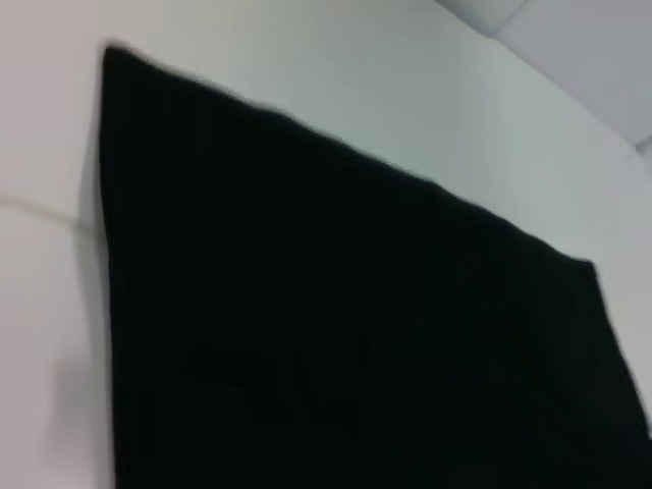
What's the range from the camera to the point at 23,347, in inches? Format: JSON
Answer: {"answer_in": 9.9}
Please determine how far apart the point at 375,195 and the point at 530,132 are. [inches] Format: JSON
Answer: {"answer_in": 15.1}
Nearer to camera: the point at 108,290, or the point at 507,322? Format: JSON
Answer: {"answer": "point at 108,290"}
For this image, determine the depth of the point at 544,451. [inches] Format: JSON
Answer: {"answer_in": 17.3}
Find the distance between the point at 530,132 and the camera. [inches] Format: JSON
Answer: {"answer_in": 30.4}
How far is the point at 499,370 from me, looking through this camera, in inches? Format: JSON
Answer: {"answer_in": 17.9}
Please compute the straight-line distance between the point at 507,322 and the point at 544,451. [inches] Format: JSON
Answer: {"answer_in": 4.0}
